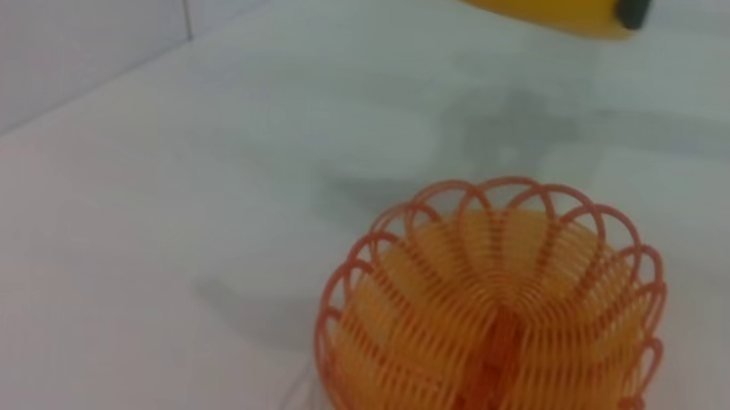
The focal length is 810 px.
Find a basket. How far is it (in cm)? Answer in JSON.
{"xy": [496, 306], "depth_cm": 36.1}
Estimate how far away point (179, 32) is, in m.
0.695
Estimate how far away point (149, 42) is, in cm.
66.2
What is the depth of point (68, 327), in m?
0.369
